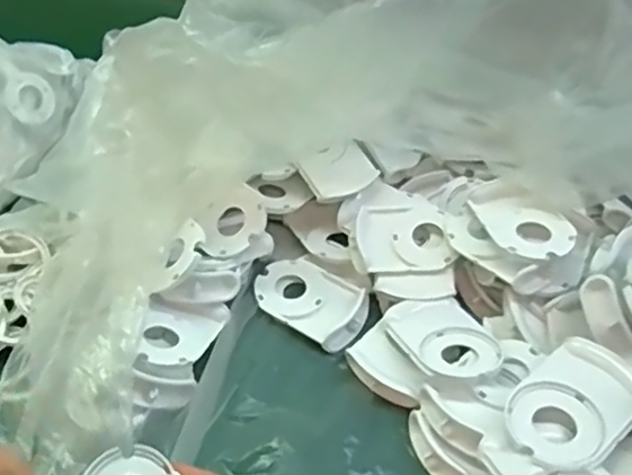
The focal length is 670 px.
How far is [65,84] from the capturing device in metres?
0.597

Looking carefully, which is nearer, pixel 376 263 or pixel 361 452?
pixel 361 452

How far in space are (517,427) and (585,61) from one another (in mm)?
275

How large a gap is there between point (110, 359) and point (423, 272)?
0.756ft

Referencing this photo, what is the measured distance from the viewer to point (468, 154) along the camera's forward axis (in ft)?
1.821

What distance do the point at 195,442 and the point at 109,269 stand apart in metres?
0.120

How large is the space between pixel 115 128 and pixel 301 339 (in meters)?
0.195

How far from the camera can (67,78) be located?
60.1 centimetres

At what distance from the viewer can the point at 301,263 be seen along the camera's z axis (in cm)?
52.6

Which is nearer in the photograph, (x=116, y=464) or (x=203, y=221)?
(x=116, y=464)

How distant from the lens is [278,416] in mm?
431

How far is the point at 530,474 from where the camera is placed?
369 mm

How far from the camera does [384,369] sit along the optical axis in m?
0.457

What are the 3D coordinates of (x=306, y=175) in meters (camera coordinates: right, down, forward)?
(-0.007, -0.049, 0.528)

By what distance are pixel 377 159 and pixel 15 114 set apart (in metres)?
0.308

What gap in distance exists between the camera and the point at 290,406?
1.438 feet

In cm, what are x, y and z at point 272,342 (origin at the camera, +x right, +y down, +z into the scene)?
(-3.1, 7.3, 47.8)

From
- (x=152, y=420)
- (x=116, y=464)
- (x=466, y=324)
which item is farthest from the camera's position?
(x=466, y=324)

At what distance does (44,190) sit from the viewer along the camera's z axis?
0.492 meters

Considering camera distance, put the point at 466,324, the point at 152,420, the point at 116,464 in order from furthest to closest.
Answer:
the point at 466,324, the point at 152,420, the point at 116,464

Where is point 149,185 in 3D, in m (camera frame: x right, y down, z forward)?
(-0.110, -0.034, 0.438)

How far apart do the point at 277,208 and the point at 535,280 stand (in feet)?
0.642
